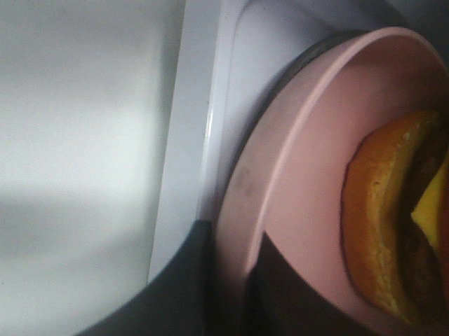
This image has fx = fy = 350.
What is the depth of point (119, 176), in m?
0.15
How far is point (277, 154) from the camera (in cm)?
9.7
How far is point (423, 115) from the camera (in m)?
0.17
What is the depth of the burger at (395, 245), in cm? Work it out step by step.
Physical size ≈ 9.1 cm
Edge pixels: (395, 120), (395, 316)
Size in pixels = 316 - 120 = 196 px
Depth = focal length × physical size / size in pixels = 350 × 9.1 / 196 = 16.2 cm
